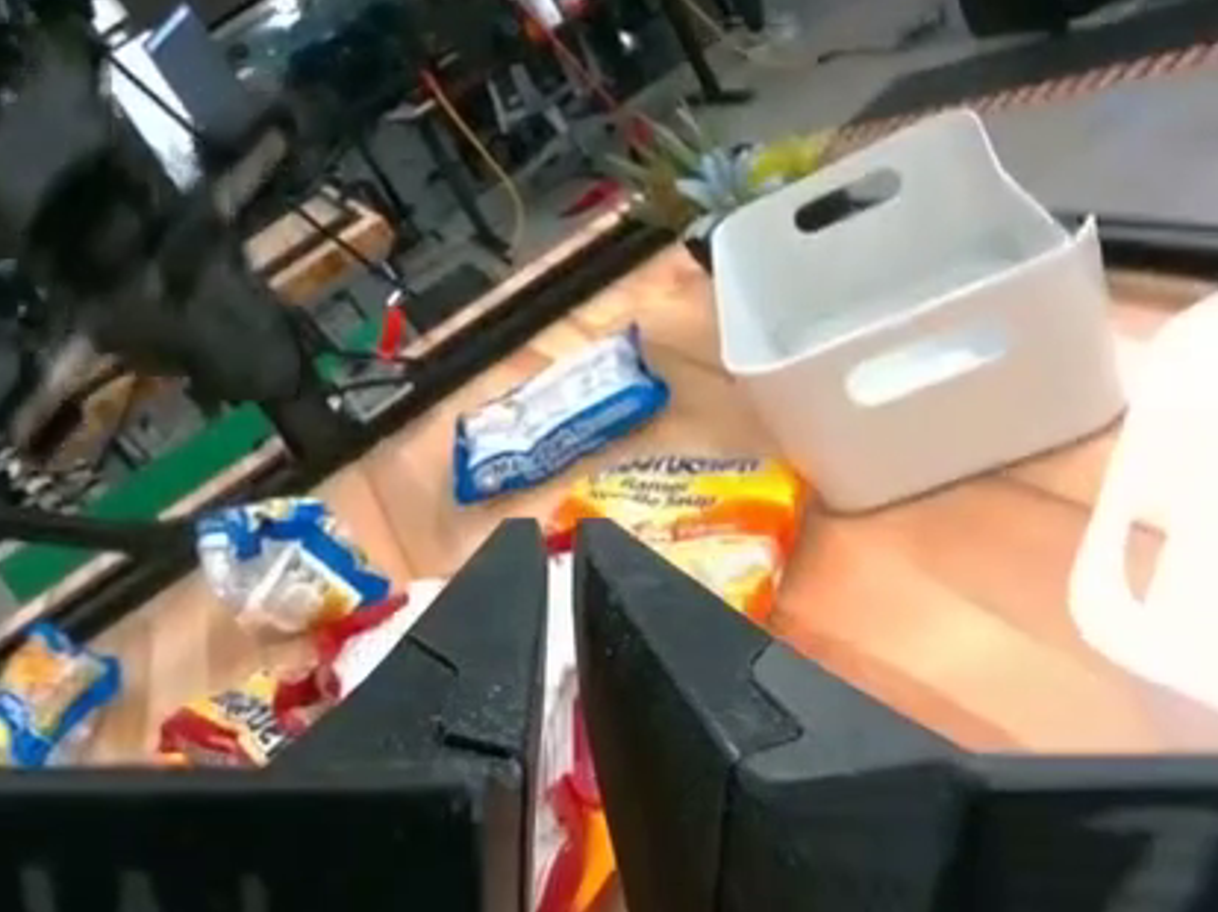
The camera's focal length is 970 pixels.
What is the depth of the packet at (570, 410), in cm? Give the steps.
Real size: about 13.1 cm
Edges: (453, 475), (649, 367)
Apparent size = sqrt((649 - 453)^2 + (475 - 367)^2) = 224 px
Depth = focal length * real size / apparent size = 970 * 13.1 / 224 = 56.7 cm
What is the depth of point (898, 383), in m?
0.35
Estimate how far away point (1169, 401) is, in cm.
24.3
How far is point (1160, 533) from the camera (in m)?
0.24
